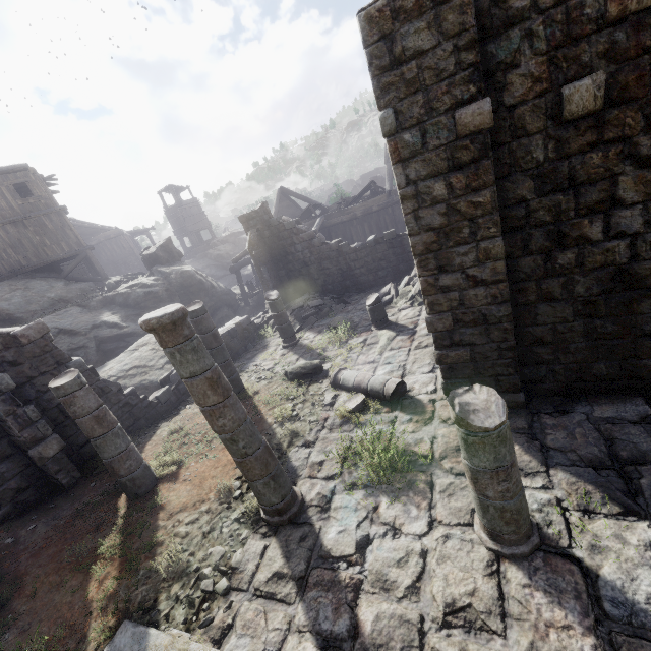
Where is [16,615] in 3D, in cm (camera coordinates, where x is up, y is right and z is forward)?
(-445, -473, 498)

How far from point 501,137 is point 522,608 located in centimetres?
572

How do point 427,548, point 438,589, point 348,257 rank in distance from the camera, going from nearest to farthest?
1. point 438,589
2. point 427,548
3. point 348,257

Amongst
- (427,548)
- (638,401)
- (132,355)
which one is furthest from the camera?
(132,355)

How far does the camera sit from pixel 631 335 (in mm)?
5086

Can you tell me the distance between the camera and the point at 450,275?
5270mm

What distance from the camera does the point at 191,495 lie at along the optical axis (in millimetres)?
6570

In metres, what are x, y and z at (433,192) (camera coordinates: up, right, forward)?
(1.94, 1.59, 4.77)

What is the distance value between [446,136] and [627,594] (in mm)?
5596

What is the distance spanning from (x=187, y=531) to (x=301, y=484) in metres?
2.12

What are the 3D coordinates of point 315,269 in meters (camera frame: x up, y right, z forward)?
(2.97, -0.51, 17.11)

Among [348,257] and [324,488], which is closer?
[324,488]

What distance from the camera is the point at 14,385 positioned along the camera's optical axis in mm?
6984

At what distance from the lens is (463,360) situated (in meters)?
5.93

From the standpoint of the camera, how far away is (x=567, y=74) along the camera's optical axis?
158 inches

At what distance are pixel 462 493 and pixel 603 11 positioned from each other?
6307 mm

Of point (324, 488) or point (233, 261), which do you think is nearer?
point (324, 488)

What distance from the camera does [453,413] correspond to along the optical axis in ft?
11.3

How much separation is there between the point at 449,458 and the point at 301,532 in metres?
2.72

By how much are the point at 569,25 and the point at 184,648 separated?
8.68 metres

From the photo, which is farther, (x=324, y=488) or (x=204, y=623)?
(x=324, y=488)

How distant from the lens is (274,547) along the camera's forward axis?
202 inches

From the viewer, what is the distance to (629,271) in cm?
470
